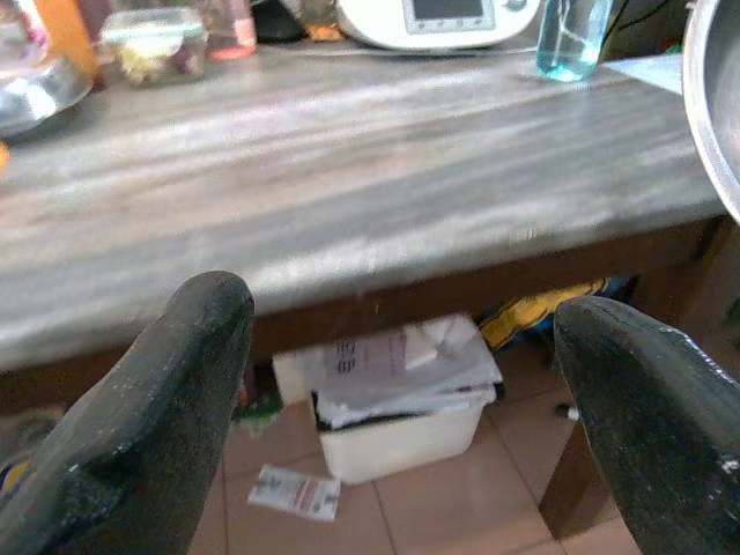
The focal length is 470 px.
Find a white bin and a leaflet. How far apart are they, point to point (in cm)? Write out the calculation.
White bin: at (400, 405), depth ≈ 73.2 cm
Leaflet: at (294, 493), depth ≈ 84.8 cm
Gap across the image ≈ 26.7 cm
Depth gap = 84.8 - 73.2 = 11.6 cm
Distance = sqrt(gap across the image^2 + depth gap^2) = sqrt(26.7^2 + 11.6^2) = 29.1 cm
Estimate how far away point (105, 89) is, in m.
0.463
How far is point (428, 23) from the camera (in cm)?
56.1
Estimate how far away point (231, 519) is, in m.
0.814
